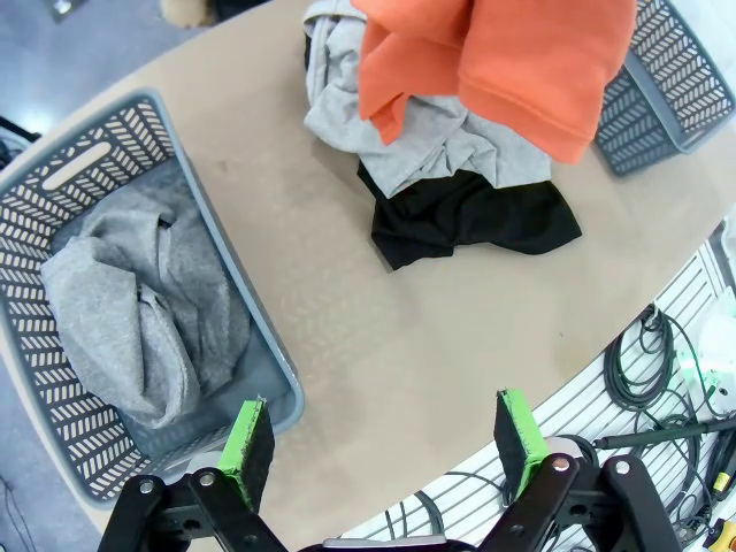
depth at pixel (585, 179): 46.9 cm.
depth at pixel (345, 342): 41.7 cm.
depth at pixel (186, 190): 40.9 cm.
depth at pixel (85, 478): 26.9 cm.
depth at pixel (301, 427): 40.3 cm.
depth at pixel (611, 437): 54.7 cm.
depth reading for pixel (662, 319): 58.4 cm.
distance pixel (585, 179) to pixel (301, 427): 44.4 cm.
